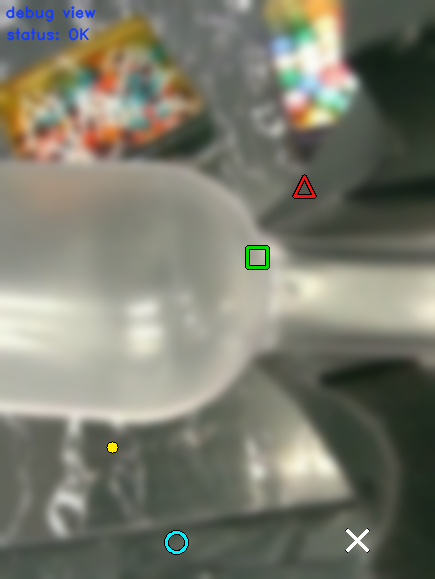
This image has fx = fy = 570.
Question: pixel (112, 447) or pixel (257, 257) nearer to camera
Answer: pixel (257, 257)

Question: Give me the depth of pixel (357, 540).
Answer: approx. 34.4 cm

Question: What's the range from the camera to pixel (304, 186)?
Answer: approx. 10.4 cm

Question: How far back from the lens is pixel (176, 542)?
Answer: approx. 36.5 cm

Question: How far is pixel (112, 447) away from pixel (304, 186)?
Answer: approx. 33.4 cm

